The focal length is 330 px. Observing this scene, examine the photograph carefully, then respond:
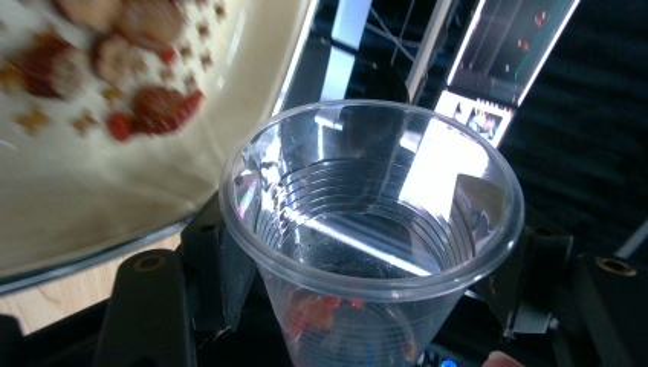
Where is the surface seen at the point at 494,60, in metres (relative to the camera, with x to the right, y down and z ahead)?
(0.778, -0.561, 1.492)

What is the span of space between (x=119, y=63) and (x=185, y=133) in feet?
0.13

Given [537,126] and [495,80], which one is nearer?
[495,80]

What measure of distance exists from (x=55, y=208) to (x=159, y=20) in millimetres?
54

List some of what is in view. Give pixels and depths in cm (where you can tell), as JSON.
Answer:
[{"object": "round cream tub", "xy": [92, 176], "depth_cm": 9.4}, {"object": "clear plastic cup", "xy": [367, 199]}]

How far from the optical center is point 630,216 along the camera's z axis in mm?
1796

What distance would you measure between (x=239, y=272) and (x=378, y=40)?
1814mm

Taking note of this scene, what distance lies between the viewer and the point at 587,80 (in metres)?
1.59

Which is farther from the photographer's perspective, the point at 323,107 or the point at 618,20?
the point at 618,20

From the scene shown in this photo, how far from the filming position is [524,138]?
1.77 metres

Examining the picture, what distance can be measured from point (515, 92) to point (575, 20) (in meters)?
0.41

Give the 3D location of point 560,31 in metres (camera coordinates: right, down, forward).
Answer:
(1.012, -0.652, 1.402)

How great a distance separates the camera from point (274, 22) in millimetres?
132

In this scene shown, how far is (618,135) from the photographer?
1652 millimetres

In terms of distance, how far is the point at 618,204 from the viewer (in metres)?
1.79

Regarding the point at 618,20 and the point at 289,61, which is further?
the point at 618,20

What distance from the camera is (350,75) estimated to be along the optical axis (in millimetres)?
1548

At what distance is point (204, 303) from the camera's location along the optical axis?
0.248ft
